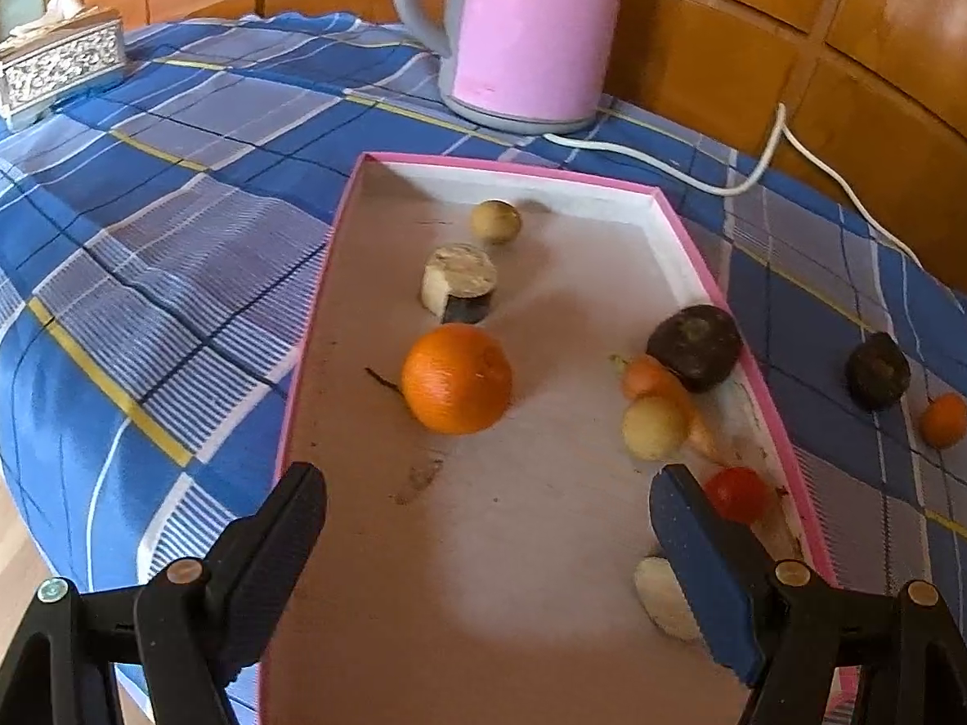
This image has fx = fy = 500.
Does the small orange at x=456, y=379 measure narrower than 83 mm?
Yes

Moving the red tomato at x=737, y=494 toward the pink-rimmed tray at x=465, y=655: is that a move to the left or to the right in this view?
left

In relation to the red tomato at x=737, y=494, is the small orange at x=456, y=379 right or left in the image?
left

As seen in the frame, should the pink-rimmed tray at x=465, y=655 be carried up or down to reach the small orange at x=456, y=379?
up

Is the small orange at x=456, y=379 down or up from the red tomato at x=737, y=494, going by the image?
up

